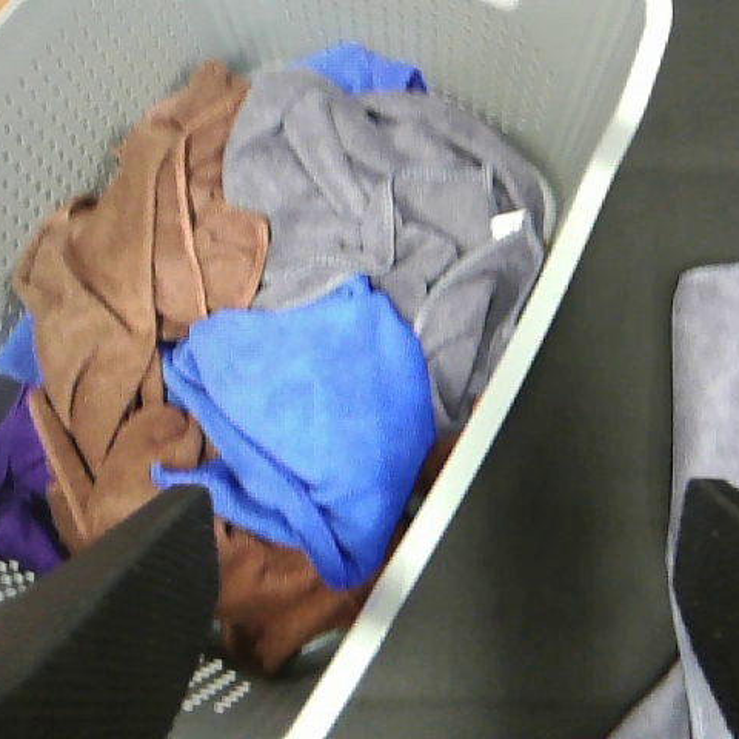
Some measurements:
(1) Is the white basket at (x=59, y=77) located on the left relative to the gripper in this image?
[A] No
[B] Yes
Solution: B
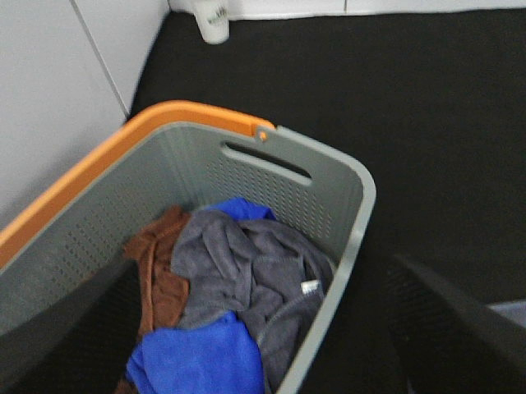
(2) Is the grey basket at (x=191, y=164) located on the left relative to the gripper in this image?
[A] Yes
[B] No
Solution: A
